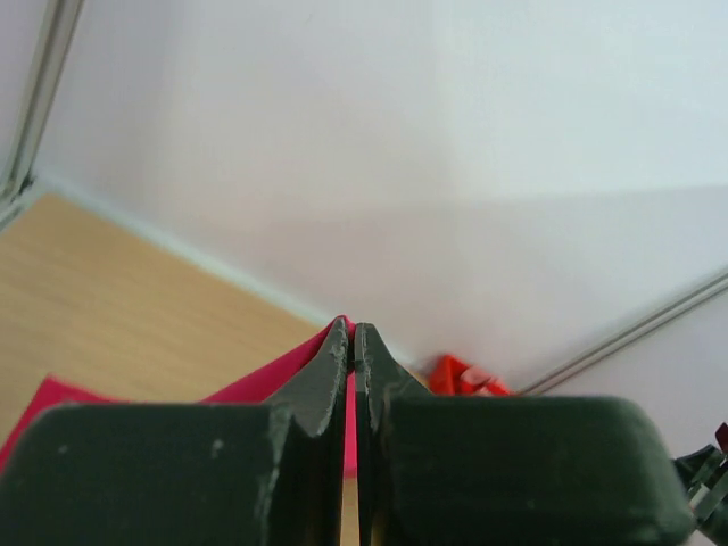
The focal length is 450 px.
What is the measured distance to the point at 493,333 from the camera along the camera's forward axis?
1037 mm

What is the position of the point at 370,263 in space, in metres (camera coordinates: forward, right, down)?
(0.889, 0.010, -0.024)

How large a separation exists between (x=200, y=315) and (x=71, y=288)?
19.9cm

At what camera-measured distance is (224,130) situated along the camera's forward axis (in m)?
0.709

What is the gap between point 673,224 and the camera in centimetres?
82.0

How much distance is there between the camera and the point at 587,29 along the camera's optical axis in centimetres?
60.7

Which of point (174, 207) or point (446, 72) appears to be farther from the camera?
point (174, 207)

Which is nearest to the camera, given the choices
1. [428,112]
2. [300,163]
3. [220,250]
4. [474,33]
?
[474,33]

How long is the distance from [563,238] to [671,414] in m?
0.422

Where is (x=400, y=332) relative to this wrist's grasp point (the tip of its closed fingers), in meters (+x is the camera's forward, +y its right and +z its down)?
(0.875, 0.085, 0.113)

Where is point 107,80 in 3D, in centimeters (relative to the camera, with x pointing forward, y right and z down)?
(65.8, -38.4, -29.1)

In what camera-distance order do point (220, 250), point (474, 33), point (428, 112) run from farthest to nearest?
point (220, 250), point (428, 112), point (474, 33)

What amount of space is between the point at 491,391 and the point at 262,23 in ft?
2.810

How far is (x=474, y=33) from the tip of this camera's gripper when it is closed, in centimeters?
60.6

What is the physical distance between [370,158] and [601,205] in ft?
1.393

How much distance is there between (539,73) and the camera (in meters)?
0.649

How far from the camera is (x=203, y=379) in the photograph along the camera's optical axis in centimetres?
70.5

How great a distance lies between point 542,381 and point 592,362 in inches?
5.36

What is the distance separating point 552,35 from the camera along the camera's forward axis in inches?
24.21

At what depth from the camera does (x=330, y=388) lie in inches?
3.52

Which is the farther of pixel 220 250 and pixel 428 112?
pixel 220 250

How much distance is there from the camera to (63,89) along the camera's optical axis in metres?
0.666

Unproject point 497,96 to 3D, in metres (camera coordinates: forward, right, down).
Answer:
(0.673, 0.201, -0.272)

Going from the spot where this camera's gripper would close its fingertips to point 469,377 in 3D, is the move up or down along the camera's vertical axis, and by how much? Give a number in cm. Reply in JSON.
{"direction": "down", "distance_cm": 22.6}

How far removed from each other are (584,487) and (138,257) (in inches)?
33.36

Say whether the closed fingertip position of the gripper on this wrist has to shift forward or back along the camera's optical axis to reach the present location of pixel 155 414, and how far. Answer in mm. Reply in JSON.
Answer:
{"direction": "back", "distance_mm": 116}
